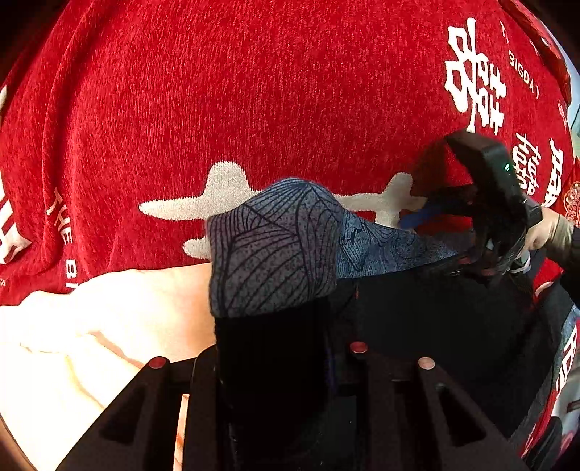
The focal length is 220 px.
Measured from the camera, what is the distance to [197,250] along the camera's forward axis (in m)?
0.222

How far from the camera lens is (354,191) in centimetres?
22.3

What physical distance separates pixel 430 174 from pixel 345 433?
0.286 meters

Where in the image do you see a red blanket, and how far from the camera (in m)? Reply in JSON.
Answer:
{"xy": [254, 91], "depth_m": 0.144}

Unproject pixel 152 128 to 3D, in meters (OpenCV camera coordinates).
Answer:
(-0.118, -0.101, 0.143)

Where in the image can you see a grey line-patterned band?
[276, 246]

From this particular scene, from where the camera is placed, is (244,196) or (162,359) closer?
(162,359)

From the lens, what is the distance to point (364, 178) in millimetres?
215

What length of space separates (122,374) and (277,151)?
24.7cm

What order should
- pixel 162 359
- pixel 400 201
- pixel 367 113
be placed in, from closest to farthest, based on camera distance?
pixel 162 359 < pixel 367 113 < pixel 400 201

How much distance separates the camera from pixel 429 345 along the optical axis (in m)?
0.172

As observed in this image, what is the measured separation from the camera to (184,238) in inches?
8.47

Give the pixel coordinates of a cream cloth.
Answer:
(91, 326)

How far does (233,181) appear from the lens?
0.191 meters

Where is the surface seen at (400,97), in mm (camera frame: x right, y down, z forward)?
(107, -148, 164)

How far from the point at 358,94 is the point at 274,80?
7.5cm

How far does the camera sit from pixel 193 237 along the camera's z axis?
8.56 inches

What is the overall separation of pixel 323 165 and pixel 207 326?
18.2cm

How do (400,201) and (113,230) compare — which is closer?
(113,230)

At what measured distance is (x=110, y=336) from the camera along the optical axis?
6.10 inches
